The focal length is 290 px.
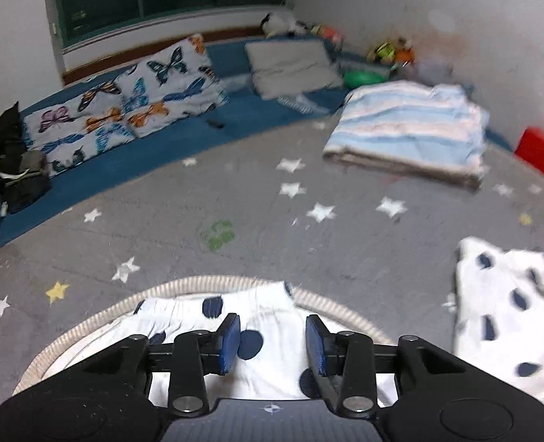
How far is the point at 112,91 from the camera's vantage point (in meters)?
1.30

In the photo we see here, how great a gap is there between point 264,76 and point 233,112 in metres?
0.43

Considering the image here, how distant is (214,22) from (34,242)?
7.976ft

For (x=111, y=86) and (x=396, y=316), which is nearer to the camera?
(x=396, y=316)

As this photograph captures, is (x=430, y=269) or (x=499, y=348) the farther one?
(x=430, y=269)

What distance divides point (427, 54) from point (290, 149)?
1798 millimetres

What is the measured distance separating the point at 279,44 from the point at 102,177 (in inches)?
55.22

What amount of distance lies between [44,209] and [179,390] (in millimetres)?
1224

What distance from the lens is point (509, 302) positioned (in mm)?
161

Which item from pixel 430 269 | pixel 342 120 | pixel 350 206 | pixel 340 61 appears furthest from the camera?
pixel 340 61

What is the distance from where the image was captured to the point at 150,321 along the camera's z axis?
0.569ft

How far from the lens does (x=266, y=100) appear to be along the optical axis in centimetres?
161.9

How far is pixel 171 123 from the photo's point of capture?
1.43 metres

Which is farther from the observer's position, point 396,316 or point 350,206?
point 350,206

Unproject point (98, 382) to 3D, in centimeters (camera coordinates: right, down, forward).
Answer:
(-4.5, 4.0, 5.7)

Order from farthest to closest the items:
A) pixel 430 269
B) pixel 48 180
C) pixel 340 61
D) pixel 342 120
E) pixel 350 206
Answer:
pixel 340 61 > pixel 48 180 > pixel 342 120 > pixel 350 206 > pixel 430 269

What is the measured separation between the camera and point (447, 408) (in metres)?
0.05

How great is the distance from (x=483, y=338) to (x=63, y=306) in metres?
0.32

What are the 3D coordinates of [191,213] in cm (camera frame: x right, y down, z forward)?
(-7.7, -0.8, 27.2)

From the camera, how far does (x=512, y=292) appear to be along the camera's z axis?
0.548 ft

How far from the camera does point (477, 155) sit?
0.28 metres

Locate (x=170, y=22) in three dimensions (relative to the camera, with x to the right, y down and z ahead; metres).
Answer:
(-0.804, -1.609, 1.826)

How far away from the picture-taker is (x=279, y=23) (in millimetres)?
1755
